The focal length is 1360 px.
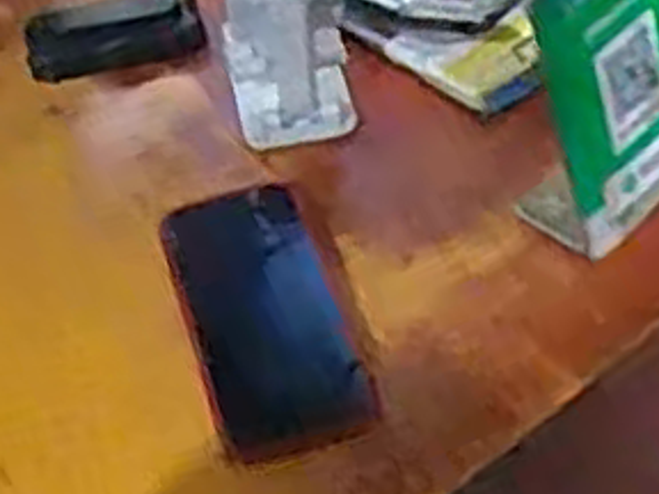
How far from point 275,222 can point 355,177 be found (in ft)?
0.206

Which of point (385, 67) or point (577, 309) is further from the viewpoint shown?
point (385, 67)

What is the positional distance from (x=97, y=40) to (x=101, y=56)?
0.034 ft

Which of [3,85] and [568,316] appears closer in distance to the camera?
[568,316]

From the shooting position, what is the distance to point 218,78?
823 mm

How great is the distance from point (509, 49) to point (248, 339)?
237mm

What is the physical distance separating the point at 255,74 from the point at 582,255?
21.7 centimetres

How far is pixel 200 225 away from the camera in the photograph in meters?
0.758

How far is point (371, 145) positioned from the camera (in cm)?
80.2

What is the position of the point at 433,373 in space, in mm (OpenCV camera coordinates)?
(53, 64, 699)

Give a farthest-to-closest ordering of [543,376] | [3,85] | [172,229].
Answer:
[3,85] > [172,229] > [543,376]

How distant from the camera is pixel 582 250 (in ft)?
2.425

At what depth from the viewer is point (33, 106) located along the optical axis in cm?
83.4

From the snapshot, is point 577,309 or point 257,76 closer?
point 577,309

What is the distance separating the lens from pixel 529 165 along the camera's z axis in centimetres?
76.5

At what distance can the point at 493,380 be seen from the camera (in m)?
0.682

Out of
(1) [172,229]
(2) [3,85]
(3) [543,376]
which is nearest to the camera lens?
(3) [543,376]

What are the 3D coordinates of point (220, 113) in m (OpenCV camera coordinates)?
(-0.066, -0.082, 0.825)

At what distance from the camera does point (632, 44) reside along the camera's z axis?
695 millimetres

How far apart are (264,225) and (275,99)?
0.238ft

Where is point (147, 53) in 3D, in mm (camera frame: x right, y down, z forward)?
(-115, -122, 851)

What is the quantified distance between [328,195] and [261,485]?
0.196 metres

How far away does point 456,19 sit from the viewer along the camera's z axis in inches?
31.99
